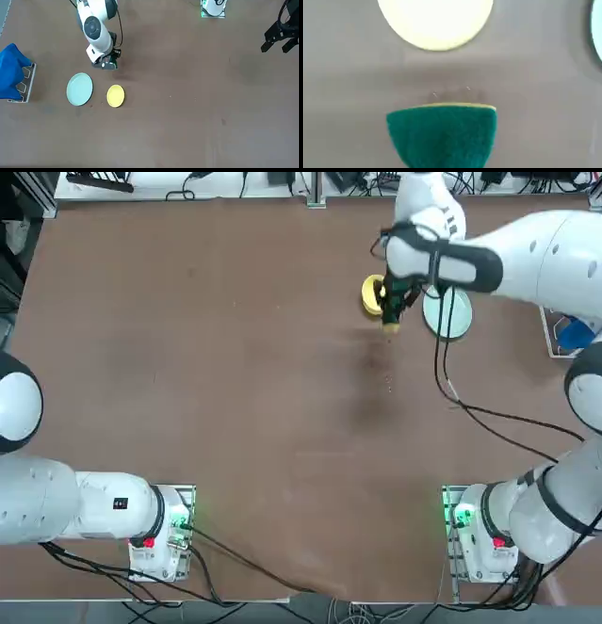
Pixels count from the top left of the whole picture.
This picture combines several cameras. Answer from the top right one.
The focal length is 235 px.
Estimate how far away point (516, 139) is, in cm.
34.3
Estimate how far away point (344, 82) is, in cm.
30.8
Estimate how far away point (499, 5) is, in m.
0.281
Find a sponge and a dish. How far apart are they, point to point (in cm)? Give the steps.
Sponge: pixel (442, 140), depth: about 11.9 cm
Dish: pixel (434, 5), depth: about 27.2 cm
Offset in the image plane: about 14.2 cm
Depth offset = 27.2 - 11.9 = 15.3 cm
Distance = sqrt(offset in the image plane^2 + depth offset^2) = sqrt(14.2^2 + 15.3^2) = 20.9 cm
